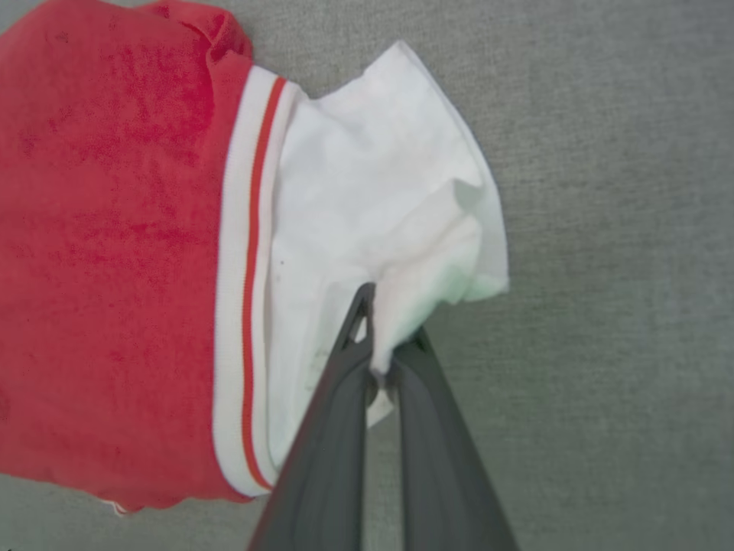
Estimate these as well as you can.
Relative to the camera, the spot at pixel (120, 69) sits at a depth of 134 mm.
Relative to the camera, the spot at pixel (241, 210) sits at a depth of 130 mm.
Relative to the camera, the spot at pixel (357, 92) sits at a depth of 129 mm.
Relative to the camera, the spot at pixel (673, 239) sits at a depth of 106 mm.
